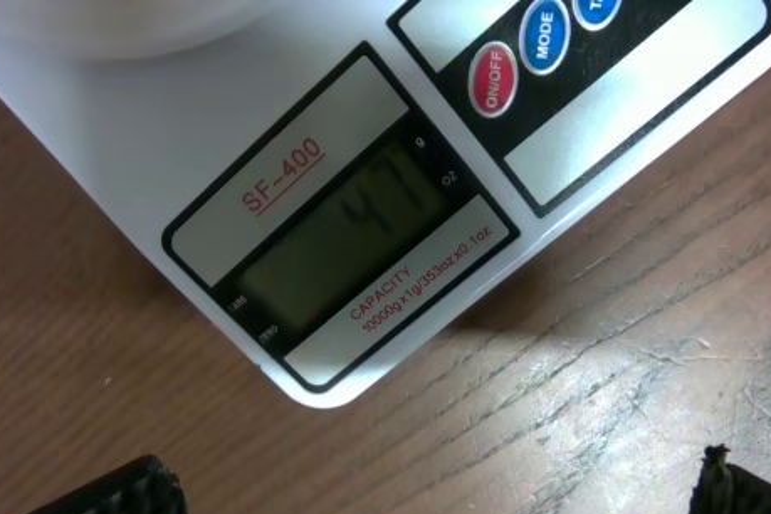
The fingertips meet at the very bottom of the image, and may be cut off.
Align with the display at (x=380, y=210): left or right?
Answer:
left
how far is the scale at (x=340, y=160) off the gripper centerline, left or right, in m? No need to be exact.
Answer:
left: 0.02 meters
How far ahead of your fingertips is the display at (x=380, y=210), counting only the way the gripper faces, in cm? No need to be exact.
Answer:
5 centimeters
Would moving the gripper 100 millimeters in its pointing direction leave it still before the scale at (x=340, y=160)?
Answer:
no
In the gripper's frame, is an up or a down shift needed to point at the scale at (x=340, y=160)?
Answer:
up
